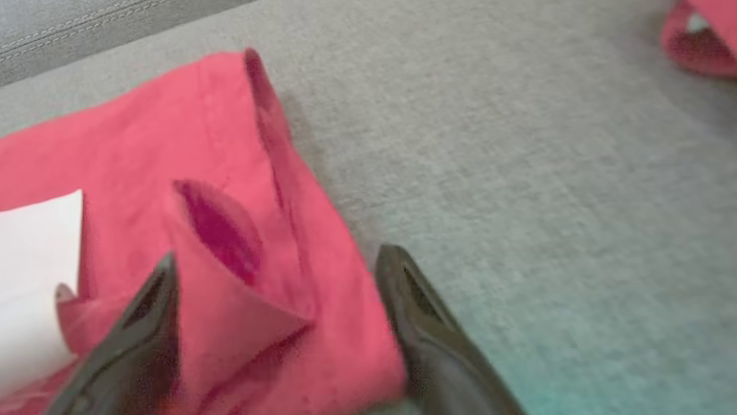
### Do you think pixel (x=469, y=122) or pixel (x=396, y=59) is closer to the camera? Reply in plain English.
Pixel (x=469, y=122).

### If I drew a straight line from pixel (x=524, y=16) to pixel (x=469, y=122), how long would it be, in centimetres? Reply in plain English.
Best guess: 6.0 cm.

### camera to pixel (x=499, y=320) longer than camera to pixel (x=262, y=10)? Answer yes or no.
No

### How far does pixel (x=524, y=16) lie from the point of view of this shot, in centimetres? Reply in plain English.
Estimated at 17.0 cm.

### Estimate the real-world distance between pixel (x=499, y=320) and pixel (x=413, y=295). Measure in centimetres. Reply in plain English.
Around 1.6 cm, point to point.

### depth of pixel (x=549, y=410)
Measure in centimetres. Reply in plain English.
Looks like 8.4 cm.

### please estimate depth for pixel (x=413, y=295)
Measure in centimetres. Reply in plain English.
Pixel (x=413, y=295) sits about 9.4 cm away.

